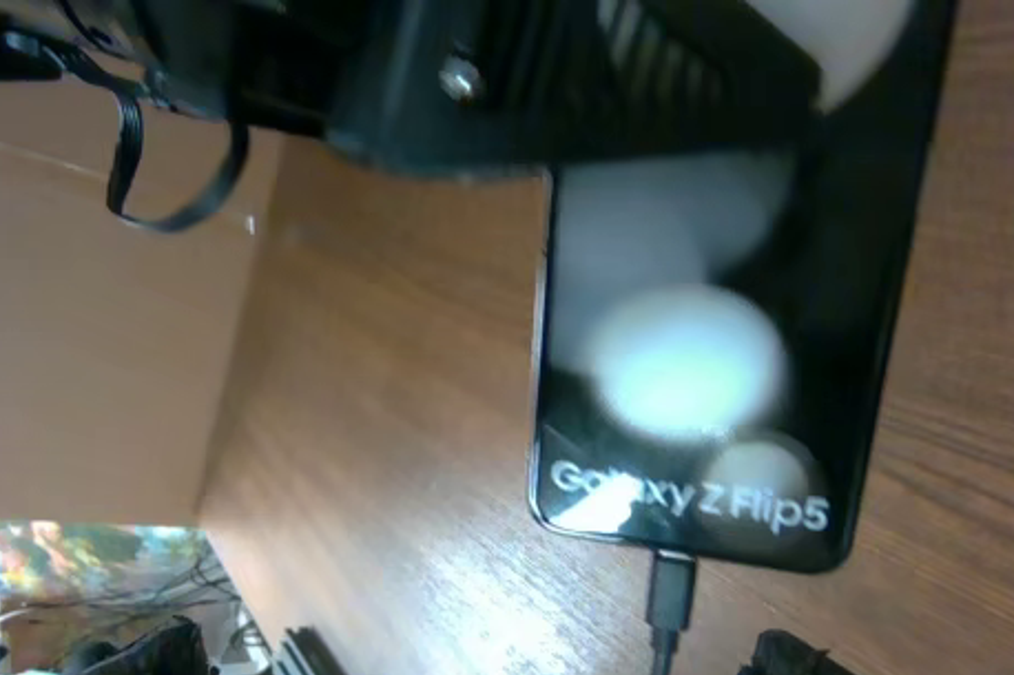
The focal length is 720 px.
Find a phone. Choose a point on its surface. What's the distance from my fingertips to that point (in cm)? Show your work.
Where the fingertips would meet: at (481, 660), depth ≈ 9.5 cm
Phone: at (727, 257), depth ≈ 14.3 cm
Ahead = object depth - fingertip depth = 14.3 - 9.5 = 4.8 cm
Right of the fingertips ≈ 4.9 cm
Down from the fingertips ≈ -6.3 cm
Distance = √(ahead² + right² + down²) = √(4.8² + 4.9² + (-6.3)²) = 9.3 cm
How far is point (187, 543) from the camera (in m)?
2.463
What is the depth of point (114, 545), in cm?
234.3
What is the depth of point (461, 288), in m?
0.537
